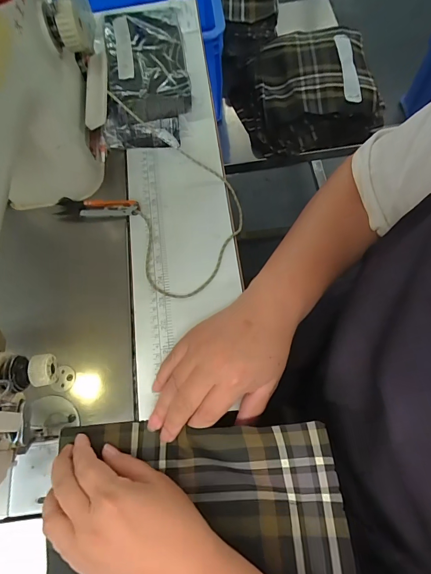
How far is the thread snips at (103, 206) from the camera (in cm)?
41.4
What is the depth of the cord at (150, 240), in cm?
38.2
